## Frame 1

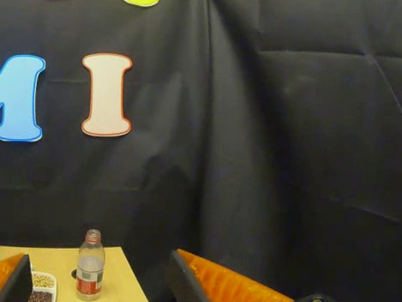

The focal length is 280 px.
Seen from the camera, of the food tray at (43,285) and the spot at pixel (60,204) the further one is the spot at pixel (60,204).
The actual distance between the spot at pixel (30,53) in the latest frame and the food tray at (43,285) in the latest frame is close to 29.1 in.
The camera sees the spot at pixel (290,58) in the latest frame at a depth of 27.2 in.
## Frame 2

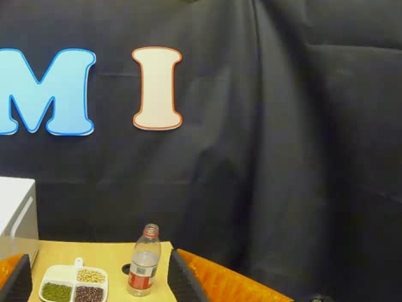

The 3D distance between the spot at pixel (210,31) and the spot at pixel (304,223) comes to 30.2 in.
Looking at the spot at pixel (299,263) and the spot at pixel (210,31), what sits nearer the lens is the spot at pixel (299,263).
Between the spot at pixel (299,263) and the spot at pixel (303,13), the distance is 33.3 in.
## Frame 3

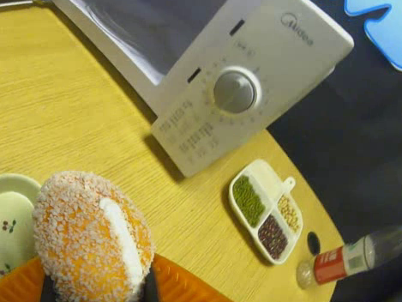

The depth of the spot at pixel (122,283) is 4.1 in.
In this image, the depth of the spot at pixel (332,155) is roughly 25.4 in.
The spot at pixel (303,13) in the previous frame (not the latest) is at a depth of 28.3 in.
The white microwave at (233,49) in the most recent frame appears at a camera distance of 9.2 in.
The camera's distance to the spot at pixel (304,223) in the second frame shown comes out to 30.8 in.
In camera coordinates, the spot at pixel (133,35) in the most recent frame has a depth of 13.7 in.
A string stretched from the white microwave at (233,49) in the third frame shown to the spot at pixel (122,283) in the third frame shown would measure 8.7 in.
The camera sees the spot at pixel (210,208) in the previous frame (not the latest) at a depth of 39.8 in.
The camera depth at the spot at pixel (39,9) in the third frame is 13.5 in.
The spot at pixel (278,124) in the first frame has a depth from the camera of 29.6 in.
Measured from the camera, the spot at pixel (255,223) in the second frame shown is 34.6 in away.
